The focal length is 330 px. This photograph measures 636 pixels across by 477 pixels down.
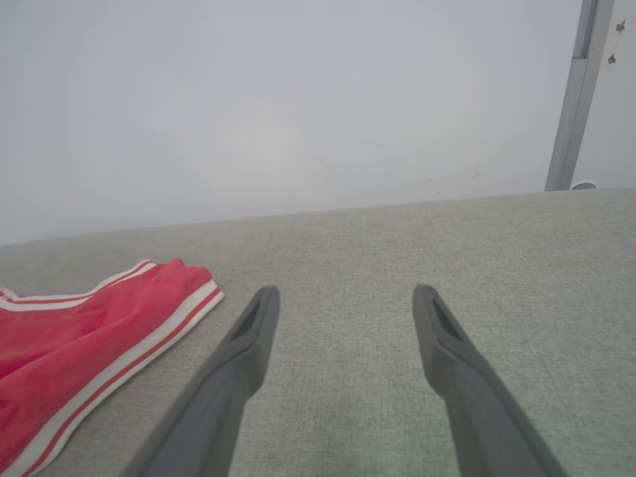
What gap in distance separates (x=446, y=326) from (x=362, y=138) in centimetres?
40.4

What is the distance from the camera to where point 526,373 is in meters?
0.152

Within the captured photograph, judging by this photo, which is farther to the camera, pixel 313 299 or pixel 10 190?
pixel 10 190

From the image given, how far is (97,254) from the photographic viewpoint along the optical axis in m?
0.352

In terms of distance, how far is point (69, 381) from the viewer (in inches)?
6.38

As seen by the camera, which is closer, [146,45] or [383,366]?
[383,366]

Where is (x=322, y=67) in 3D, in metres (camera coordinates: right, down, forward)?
(0.005, -0.216, 0.411)

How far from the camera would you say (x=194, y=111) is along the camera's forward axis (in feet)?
1.494

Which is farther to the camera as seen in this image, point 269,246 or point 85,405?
point 269,246

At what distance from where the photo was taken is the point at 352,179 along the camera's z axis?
0.485 meters

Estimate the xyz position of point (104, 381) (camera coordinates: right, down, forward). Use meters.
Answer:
(-0.113, 0.076, 0.176)

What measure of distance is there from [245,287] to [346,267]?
0.250 feet

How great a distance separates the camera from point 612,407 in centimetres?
13.1

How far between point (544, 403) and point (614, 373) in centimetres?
4.0

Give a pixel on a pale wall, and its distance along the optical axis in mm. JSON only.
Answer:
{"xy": [246, 99], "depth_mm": 440}

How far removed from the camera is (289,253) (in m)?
0.277

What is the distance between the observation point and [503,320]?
179mm

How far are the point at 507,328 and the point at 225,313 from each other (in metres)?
0.176
